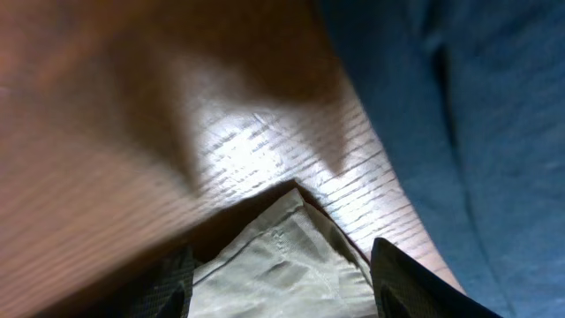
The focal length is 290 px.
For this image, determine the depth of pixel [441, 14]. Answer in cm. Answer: Around 6.7 cm.
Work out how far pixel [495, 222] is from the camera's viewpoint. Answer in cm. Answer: Around 11.7 cm.
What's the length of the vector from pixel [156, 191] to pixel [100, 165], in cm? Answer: Around 2.0 cm.
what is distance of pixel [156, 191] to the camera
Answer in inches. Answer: Around 4.1 in.
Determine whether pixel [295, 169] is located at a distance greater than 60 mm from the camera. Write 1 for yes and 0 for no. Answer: 1
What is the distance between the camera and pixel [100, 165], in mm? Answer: Around 95 mm.
